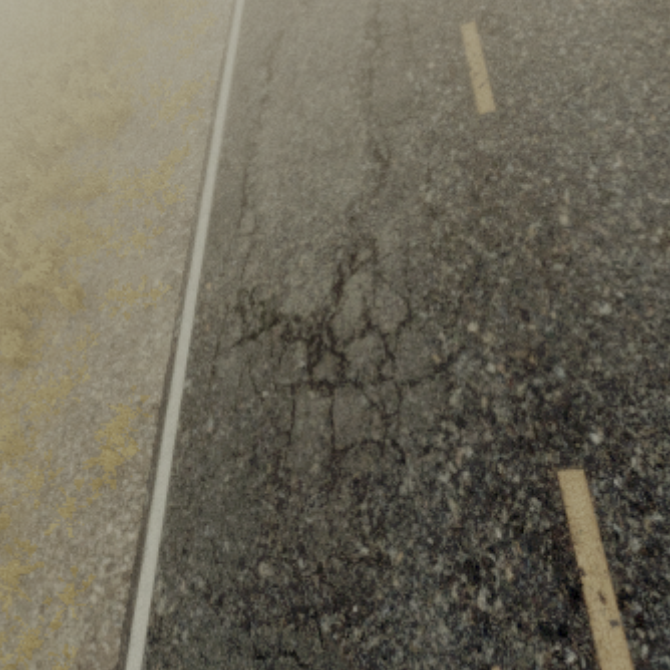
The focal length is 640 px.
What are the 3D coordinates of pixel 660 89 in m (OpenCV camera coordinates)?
(3.14, -2.46, 6.71)

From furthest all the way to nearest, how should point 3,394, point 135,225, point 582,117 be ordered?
1. point 135,225
2. point 3,394
3. point 582,117

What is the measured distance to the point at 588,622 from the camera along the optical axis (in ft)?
15.1

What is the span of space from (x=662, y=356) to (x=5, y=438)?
7.00m

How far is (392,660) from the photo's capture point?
4847 millimetres

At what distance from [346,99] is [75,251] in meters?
4.41

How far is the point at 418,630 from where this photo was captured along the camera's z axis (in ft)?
16.0

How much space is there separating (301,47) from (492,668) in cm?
823

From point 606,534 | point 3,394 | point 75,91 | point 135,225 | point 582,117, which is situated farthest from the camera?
point 75,91

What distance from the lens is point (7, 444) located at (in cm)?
711

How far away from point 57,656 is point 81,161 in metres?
7.71

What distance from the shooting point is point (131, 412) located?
280 inches

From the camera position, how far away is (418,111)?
25.3ft

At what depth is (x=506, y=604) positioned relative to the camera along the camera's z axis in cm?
481

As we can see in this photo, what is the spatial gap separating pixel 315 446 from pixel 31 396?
13.4 ft

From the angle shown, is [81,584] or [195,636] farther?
[81,584]

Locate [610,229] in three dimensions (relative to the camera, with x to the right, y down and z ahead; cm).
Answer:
(237, -97, 606)

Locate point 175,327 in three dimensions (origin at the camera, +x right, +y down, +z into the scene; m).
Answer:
(-1.94, -0.10, 7.47)

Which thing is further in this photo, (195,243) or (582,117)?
(195,243)

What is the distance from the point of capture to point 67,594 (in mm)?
6073

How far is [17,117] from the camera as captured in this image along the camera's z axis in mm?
12103

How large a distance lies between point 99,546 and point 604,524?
452cm
